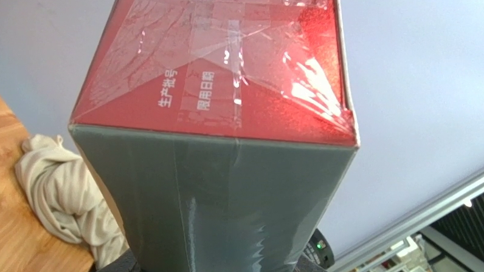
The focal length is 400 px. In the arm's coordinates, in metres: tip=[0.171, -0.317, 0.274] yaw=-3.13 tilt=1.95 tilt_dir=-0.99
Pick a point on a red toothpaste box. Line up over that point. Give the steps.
Red toothpaste box: pixel (213, 130)
Going straight down, the gripper lands: below the picture
Error right in the picture ≈ -0.037 m
Error up in the picture ≈ -0.082 m (measured in the arm's xy plane; from this camera angle, the point appears above the landing spot)
Picture right, in the arm's axes = (cos(yaw), sin(yaw)) = (cos(-3.13), sin(-3.13)) = (-1.000, -0.012)
Picture up, in the arm's axes = (-sin(yaw), cos(yaw)) = (0.012, -1.000)
Move = error right × picture right + error up × picture up = -0.037 × (-1.000, -0.012) + (-0.082) × (0.012, -1.000) = (0.036, 0.082) m
New position = tip + move = (0.171, -0.317) + (0.036, 0.082) = (0.207, -0.235) m
Length of the move = √(0.036² + 0.082²) = 0.090 m
Lined up already (within 0.02 m)? 0.090 ≥ 0.02, so no
